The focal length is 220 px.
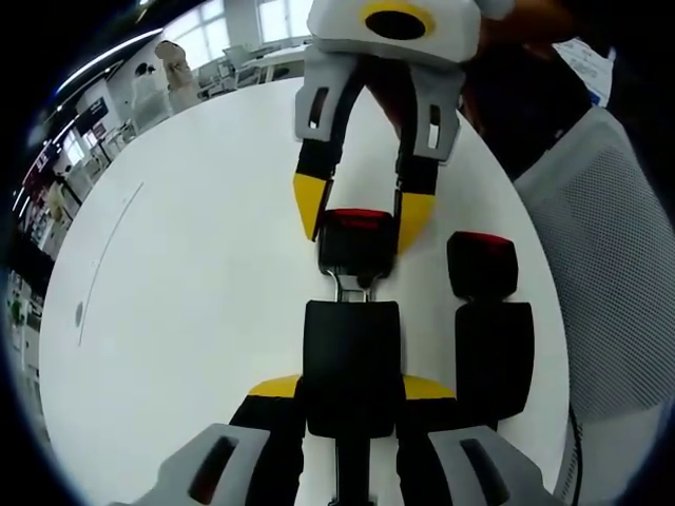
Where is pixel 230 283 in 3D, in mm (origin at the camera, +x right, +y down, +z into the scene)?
(-91, 11, 156)

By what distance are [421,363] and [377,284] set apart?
0.062 m

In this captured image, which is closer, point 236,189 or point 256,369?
point 256,369

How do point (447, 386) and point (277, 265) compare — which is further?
point (277, 265)

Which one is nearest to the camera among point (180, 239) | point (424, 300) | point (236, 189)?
point (424, 300)

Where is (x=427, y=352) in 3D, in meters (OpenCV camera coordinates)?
(0.052, 0.055, 0.133)

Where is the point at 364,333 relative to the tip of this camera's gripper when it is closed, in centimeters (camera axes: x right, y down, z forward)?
(0.5, -2.7, -0.9)

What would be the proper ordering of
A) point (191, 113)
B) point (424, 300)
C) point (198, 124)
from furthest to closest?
1. point (191, 113)
2. point (198, 124)
3. point (424, 300)

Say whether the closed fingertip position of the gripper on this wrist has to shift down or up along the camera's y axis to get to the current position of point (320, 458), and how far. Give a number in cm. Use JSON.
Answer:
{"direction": "down", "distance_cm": 5.9}

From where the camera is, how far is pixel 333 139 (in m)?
0.124

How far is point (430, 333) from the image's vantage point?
13.9 centimetres

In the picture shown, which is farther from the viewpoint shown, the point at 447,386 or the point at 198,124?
the point at 198,124

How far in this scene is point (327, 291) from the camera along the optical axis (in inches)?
6.03

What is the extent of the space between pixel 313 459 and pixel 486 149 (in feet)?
1.300

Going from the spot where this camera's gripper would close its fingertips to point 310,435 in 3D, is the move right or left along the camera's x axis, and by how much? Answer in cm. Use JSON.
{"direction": "left", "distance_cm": 2.7}

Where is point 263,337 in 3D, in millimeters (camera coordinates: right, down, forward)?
(-57, 47, 138)

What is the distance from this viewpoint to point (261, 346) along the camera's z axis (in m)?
0.136

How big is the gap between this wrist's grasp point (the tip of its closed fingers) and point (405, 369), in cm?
3.6

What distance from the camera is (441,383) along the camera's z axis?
123 millimetres

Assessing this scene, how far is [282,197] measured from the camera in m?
0.195

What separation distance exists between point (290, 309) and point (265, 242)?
6.1 cm

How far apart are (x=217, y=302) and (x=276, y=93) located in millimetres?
471

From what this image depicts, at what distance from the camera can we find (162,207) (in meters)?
0.202

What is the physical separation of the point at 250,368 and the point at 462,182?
257mm

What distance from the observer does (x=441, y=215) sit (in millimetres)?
185

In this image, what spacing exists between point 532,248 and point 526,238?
1.1cm

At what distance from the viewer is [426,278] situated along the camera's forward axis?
15.7 cm
